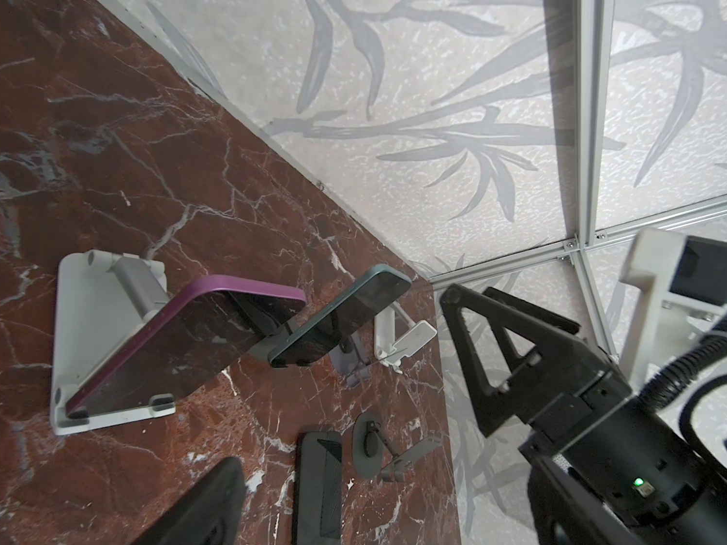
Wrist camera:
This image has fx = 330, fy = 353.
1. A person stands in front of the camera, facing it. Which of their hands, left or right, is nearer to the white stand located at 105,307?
Right.
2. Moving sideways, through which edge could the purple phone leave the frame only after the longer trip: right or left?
Right.
